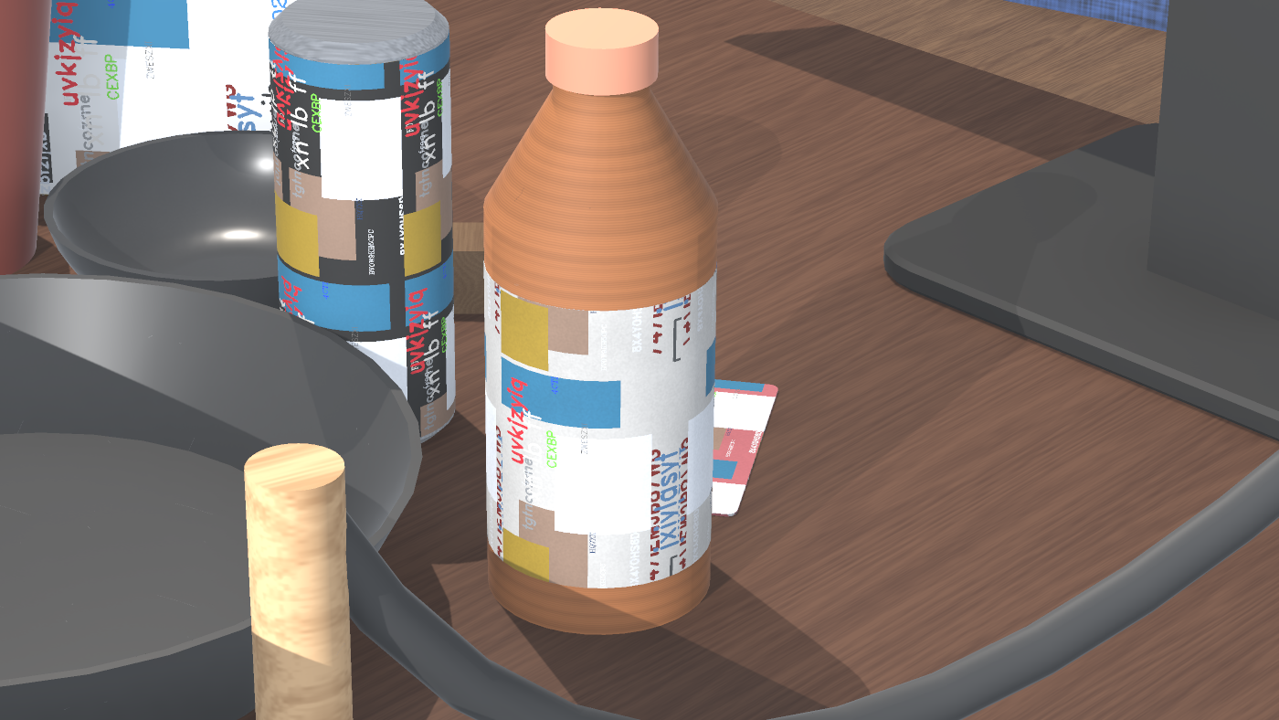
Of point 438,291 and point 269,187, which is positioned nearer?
point 438,291

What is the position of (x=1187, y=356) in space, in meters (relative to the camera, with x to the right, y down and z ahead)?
(0.174, -0.001, 1.098)

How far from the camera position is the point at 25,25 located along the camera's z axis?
1.125 metres

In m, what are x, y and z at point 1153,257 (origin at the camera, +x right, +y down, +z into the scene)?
(0.171, -0.034, 1.152)

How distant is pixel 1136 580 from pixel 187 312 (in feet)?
1.656

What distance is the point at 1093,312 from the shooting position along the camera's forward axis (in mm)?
1126

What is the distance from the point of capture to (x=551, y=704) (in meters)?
0.546

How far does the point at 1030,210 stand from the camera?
1199 mm

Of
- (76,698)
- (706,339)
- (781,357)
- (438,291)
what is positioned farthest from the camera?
(781,357)

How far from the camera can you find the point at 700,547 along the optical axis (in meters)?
0.970

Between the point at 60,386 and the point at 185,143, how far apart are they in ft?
0.501

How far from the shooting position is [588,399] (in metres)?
0.930

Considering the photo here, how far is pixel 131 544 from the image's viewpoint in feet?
3.272

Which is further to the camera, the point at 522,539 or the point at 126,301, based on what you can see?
the point at 126,301

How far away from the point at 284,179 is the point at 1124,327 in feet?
0.920

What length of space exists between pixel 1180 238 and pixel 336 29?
30.4 centimetres

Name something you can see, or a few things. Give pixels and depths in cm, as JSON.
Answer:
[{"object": "bottle", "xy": [599, 345], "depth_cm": 92.2}]

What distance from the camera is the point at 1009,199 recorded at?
120.7 cm
